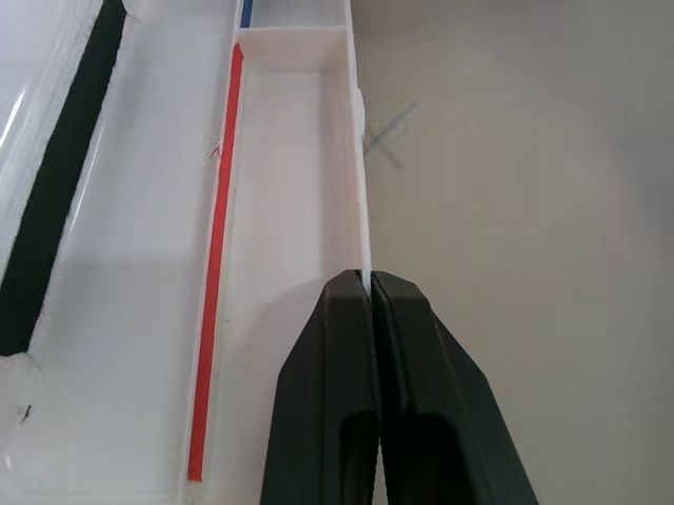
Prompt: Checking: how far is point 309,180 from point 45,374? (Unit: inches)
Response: approx 3.5 inches

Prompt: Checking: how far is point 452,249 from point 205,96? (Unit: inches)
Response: approx 3.9 inches

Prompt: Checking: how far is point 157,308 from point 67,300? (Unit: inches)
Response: approx 1.0 inches

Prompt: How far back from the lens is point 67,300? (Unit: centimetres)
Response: It's 11.0 centimetres away.

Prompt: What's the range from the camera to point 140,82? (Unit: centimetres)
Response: It's 14.3 centimetres away.

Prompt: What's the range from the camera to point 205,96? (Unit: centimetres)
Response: That's 14.4 centimetres.

